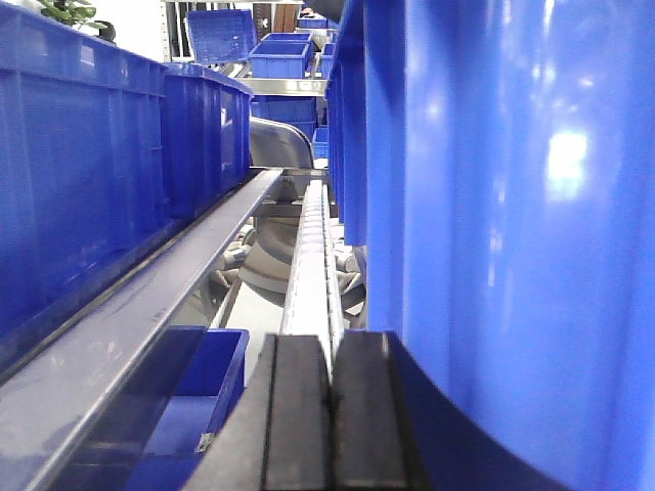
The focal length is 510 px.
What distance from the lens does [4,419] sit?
18.3cm

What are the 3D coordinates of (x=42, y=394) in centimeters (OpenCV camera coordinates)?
(-12.6, 7.4, 22.6)

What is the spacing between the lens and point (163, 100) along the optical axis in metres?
0.531

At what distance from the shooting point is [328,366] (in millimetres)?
96

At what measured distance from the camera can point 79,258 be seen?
0.340 metres

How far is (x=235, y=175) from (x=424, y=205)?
64.6 centimetres

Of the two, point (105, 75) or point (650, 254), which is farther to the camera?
point (105, 75)

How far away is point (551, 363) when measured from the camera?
0.160 meters

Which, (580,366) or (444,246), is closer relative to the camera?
(580,366)

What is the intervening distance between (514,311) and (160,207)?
0.414m

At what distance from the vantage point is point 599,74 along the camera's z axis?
13.2 centimetres

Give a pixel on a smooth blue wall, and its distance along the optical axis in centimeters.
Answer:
(512,205), 15.9 centimeters

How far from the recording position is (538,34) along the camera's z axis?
14.4 centimetres

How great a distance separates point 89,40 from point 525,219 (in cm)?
29.2

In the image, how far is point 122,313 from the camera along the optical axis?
30.8 cm

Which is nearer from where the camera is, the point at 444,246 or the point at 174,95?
the point at 444,246

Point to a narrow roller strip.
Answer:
[312, 256]

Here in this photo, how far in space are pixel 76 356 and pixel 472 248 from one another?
20.5 cm

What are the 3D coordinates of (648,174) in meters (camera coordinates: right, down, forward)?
(0.076, -0.013, 0.121)

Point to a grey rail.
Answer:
(154, 297)
